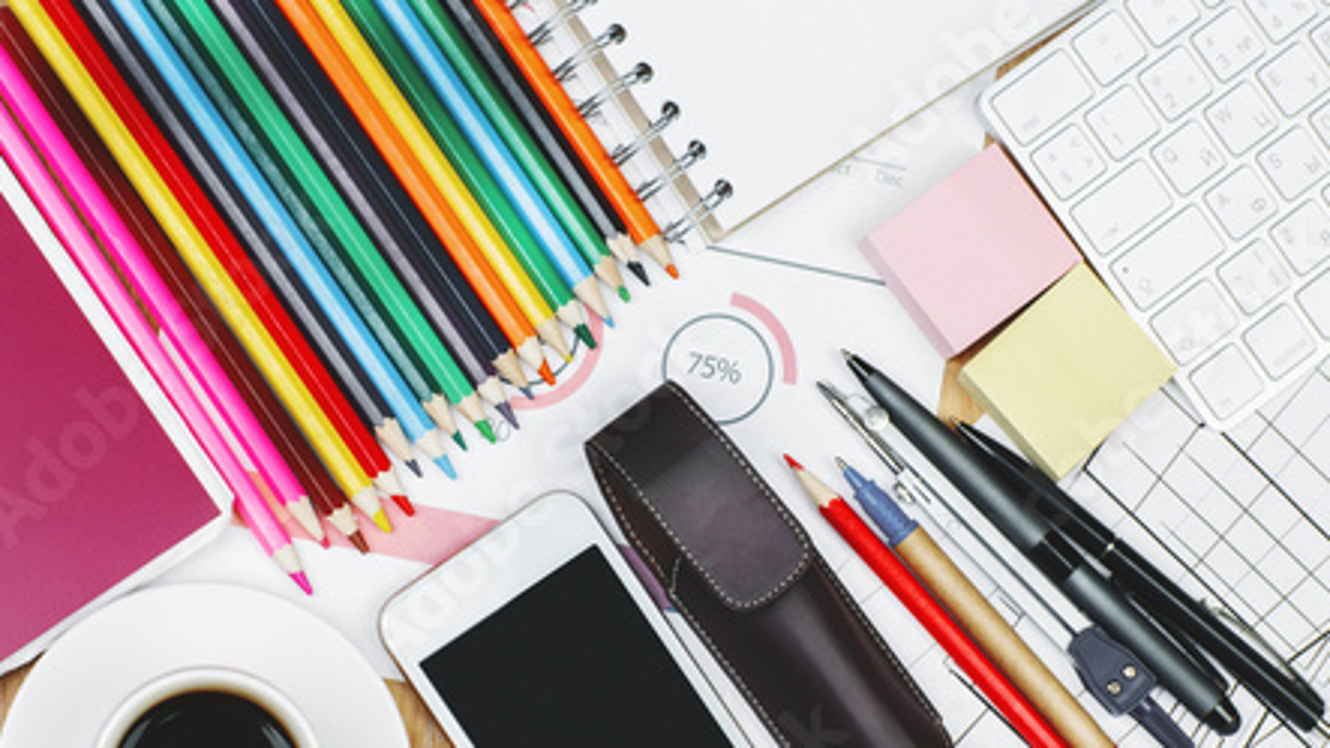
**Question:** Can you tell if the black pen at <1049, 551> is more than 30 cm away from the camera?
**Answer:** Yes.

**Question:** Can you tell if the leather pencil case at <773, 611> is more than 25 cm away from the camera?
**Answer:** Yes.

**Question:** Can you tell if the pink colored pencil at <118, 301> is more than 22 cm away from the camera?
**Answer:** Yes.

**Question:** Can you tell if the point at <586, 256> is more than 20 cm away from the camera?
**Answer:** Yes.

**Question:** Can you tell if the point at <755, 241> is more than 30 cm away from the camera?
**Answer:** Yes.

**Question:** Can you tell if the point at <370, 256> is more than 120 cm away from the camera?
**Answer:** No.

